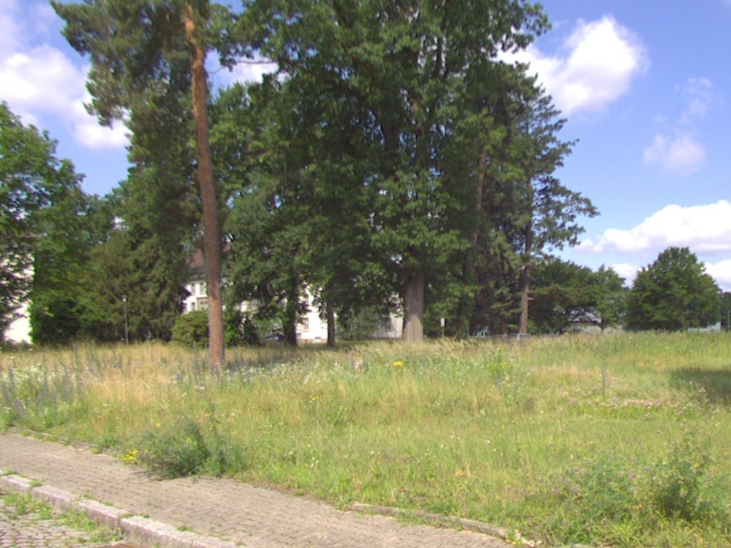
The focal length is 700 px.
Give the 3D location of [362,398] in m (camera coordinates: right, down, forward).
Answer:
(-0.03, 2.28, 13.15)

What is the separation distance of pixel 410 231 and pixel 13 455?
24853 mm

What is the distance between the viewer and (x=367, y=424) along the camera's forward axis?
1135cm

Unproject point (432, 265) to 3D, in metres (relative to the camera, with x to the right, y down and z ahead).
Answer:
(3.42, -0.42, 34.91)

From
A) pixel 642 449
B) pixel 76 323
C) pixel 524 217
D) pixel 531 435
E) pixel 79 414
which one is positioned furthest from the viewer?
pixel 524 217

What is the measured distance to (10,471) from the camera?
857 cm

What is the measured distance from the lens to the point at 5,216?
48.0m

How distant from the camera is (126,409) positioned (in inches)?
496

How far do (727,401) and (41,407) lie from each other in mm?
11909

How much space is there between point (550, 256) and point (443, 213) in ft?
128

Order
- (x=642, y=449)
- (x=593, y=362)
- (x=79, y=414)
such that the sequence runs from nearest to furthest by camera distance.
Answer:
(x=642, y=449), (x=79, y=414), (x=593, y=362)

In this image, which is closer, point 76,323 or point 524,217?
point 76,323

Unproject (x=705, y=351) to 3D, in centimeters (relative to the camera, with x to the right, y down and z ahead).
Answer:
(1448, 317, 2823)

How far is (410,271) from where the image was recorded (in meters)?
34.9

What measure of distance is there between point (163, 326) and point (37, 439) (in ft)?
219

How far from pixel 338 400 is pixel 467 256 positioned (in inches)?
994

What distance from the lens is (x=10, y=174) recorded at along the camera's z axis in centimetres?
4571

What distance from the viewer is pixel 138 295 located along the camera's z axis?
7590 cm

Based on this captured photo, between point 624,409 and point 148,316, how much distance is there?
69.9m

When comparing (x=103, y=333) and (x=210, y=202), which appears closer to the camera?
(x=210, y=202)

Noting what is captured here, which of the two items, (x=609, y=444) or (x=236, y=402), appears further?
(x=236, y=402)

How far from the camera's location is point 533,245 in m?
76.5

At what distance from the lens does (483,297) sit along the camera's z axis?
144 feet
